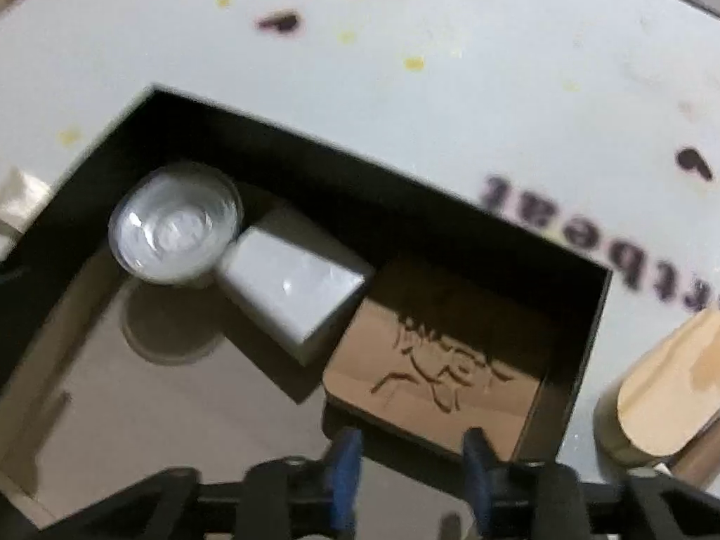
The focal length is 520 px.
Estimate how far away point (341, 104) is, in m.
0.280
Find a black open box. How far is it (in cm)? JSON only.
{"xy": [375, 188], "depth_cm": 18.4}
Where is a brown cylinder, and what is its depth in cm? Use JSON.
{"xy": [714, 448], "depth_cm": 19.4}
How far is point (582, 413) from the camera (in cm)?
21.4
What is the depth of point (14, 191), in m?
0.226
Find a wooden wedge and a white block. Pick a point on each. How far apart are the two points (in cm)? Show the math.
Wooden wedge: pixel (678, 383), depth ≈ 19.8 cm
White block: pixel (293, 279), depth ≈ 19.5 cm
Difference across the image ≈ 16.2 cm
Depth difference = 19.8 - 19.5 = 0.3 cm
Straight-line distance = sqrt(difference across the image^2 + depth difference^2) = sqrt(16.2^2 + 0.3^2) = 16.2 cm
